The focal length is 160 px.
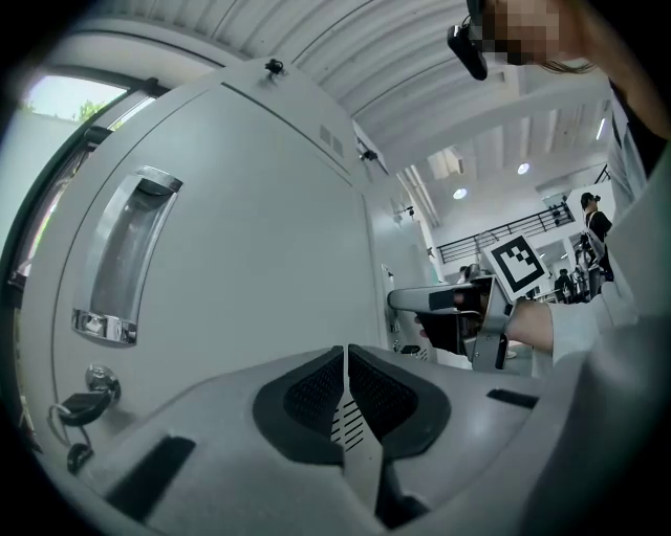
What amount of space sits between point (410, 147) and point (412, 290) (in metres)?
1.777

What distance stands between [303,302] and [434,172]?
5927 mm

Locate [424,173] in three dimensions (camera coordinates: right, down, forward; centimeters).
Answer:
(264.5, -300.7, 424.6)

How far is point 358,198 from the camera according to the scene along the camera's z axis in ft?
0.891

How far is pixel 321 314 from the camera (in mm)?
141

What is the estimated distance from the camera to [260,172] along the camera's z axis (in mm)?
128

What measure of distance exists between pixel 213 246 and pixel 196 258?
1.3cm

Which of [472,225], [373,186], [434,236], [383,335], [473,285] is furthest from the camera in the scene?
[434,236]

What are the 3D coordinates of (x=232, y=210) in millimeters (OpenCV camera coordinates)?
(-81, -43, 102)

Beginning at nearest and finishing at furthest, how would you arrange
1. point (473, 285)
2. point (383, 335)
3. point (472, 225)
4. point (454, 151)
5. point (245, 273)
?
point (245, 273)
point (473, 285)
point (383, 335)
point (454, 151)
point (472, 225)

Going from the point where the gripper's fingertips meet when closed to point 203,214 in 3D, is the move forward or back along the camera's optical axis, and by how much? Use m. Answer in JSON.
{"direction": "back", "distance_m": 0.025}

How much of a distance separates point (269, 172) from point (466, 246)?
23.049 feet

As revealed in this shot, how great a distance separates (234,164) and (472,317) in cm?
28.6

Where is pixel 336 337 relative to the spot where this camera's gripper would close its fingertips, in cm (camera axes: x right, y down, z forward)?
(-1.2, 1.4, 3.6)

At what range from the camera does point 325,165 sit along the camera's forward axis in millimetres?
220

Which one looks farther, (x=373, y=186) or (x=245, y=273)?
(x=373, y=186)

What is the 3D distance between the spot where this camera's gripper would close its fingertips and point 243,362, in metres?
0.074

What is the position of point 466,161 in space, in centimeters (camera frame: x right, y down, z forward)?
(368.5, -313.0, 340.3)

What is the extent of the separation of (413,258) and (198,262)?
19.06 inches

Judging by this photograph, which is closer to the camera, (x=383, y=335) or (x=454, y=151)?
(x=383, y=335)

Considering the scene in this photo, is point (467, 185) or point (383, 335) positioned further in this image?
point (467, 185)

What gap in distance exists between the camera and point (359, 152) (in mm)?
375

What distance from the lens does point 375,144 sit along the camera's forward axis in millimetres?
1507

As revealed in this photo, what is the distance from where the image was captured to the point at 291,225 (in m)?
0.143

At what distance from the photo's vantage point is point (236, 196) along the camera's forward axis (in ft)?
0.348

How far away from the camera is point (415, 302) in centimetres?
17.6

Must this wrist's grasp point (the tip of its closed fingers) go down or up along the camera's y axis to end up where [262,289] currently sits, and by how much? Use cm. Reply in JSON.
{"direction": "up", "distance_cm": 3.8}
